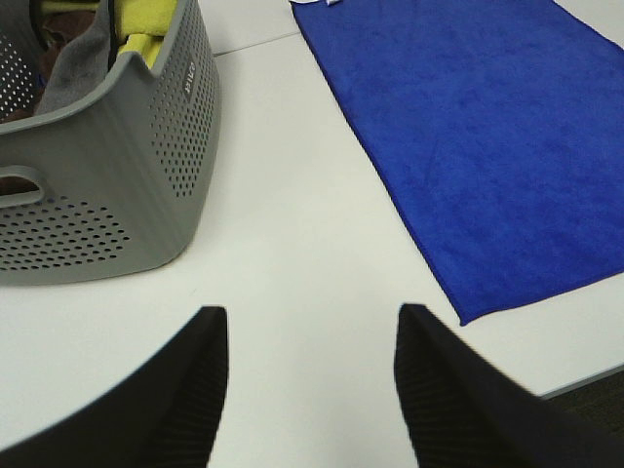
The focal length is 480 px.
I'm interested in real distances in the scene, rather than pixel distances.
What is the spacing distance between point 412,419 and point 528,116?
0.489 meters

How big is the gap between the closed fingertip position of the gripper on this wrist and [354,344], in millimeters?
276

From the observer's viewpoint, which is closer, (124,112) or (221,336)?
(221,336)

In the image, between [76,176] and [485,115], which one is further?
[485,115]

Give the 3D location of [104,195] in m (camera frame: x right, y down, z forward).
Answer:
(-0.158, -0.013, 0.372)

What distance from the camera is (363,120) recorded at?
558 mm

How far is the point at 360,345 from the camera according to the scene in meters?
0.383

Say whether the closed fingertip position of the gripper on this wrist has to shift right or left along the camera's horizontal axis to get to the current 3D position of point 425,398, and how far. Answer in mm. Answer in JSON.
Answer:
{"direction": "right", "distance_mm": 23}

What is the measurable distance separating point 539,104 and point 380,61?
20.2 centimetres

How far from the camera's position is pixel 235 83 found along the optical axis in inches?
25.61

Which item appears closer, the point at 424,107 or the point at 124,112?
the point at 124,112

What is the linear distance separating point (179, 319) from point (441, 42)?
1.559ft

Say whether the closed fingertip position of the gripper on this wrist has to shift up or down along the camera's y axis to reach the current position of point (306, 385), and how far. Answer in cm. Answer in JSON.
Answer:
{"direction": "down", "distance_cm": 10.0}

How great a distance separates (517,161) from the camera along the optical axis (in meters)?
0.483

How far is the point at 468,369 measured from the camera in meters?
0.086

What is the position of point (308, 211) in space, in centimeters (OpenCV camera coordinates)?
(-0.2, -0.2, 48.3)

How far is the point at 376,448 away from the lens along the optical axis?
334 millimetres

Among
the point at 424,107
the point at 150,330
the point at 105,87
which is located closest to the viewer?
the point at 105,87

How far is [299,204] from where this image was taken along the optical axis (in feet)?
1.610

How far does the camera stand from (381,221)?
460mm

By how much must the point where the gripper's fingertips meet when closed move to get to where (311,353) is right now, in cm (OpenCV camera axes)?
(0.1, 8.1, 26.4)

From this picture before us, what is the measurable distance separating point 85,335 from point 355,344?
9.35 inches

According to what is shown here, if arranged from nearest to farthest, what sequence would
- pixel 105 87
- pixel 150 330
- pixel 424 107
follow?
pixel 105 87, pixel 150 330, pixel 424 107

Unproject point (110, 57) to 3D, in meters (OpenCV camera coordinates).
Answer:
(-0.200, -0.156, 0.487)

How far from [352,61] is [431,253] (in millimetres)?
320

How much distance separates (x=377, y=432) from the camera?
340 millimetres

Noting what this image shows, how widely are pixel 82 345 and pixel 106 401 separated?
0.392m
